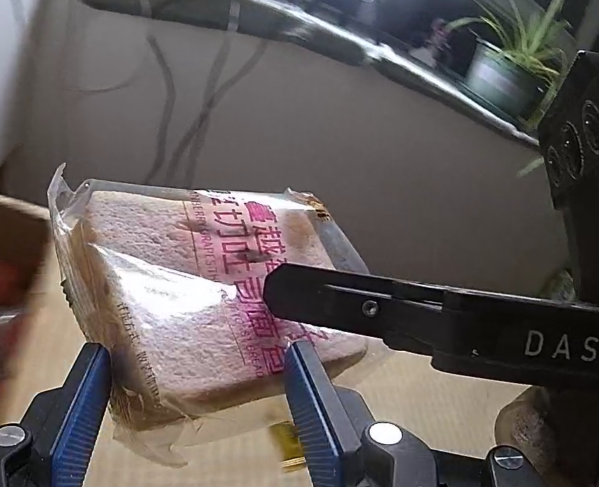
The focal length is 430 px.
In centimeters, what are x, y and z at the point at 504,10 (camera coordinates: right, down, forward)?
(78.0, -79.7, 125.5)

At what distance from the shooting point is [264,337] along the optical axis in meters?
0.127

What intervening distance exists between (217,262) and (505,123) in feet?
2.348

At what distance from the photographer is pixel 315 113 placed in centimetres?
61.3

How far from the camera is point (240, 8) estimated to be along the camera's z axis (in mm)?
507

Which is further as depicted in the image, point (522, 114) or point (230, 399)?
point (522, 114)

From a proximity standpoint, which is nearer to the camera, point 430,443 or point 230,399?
point 230,399

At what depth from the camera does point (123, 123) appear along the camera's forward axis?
0.576 m

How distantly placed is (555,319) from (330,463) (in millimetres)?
56

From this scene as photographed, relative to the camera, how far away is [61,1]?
446 mm

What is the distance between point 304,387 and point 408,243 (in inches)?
28.40

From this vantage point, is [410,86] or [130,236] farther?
[410,86]

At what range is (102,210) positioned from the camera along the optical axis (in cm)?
12.4

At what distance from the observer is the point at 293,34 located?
53.9 centimetres

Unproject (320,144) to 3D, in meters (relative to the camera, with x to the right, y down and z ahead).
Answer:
(0.035, -0.149, 0.645)

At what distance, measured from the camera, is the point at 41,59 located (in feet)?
1.596

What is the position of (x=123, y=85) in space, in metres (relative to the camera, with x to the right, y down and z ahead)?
(-0.239, -0.226, 0.542)

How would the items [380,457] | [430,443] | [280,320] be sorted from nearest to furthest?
[380,457]
[280,320]
[430,443]

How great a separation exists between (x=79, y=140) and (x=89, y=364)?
58.3cm

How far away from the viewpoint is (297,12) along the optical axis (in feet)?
1.769

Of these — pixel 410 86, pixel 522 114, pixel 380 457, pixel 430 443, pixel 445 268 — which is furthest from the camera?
pixel 445 268

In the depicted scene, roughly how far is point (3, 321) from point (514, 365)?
0.222m

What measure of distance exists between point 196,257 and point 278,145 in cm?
52.5
